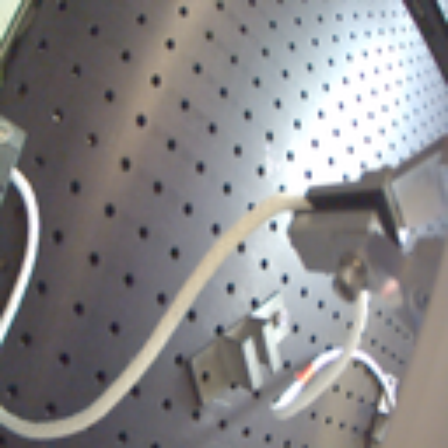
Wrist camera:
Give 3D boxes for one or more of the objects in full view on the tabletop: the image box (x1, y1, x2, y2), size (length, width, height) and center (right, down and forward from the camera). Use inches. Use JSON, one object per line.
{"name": "gray metal bracket", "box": [189, 294, 290, 406], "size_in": [3.6, 1.3, 1.1], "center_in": [0.8, 2.7, 10.3]}

